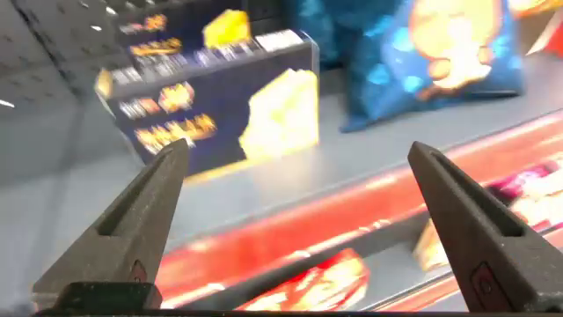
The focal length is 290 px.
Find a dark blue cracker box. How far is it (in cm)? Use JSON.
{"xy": [227, 98], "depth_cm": 23.1}
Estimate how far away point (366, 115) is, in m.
0.291
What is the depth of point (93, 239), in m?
0.073
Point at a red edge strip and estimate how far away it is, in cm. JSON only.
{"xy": [220, 260], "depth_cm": 23.8}
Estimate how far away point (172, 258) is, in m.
0.226
